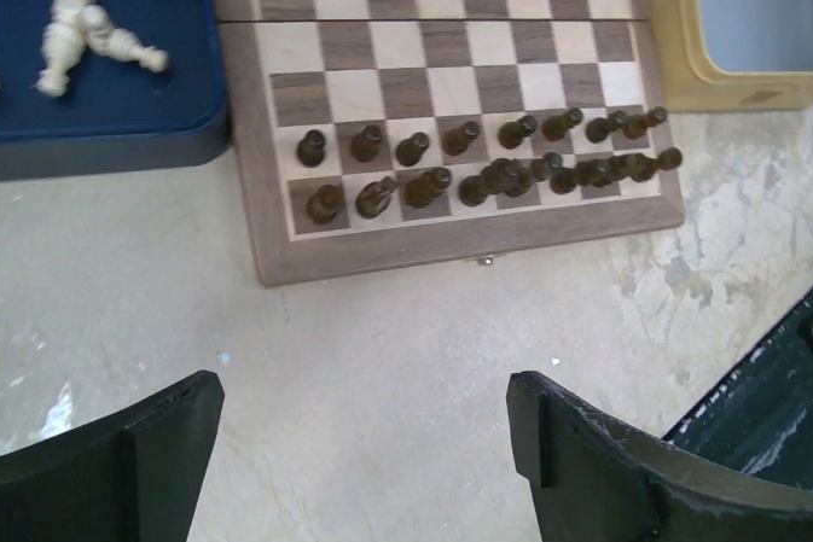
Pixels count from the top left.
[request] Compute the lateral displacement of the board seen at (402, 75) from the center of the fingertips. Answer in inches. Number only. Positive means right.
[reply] +0.4
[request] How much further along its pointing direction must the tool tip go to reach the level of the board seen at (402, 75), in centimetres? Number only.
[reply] 21.7
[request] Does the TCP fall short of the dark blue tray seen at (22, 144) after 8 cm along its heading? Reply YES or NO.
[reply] YES
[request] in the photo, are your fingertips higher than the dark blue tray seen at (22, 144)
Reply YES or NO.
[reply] NO
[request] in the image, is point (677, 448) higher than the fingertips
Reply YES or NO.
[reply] NO
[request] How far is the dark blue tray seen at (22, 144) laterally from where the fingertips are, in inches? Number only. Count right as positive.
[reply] -6.1
